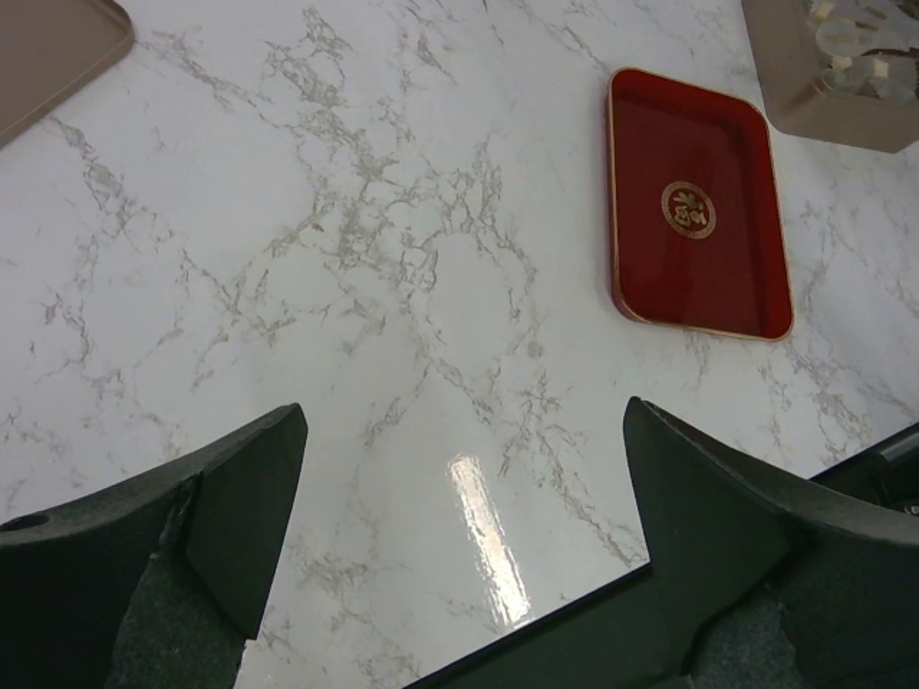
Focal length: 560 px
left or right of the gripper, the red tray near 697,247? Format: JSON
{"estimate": "right"}

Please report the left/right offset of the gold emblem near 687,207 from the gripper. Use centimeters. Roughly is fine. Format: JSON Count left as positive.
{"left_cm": -19}

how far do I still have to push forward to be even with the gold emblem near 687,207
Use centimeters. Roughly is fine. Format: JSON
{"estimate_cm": 32}

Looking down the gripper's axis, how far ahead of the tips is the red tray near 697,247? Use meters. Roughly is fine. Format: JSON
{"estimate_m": 0.29}

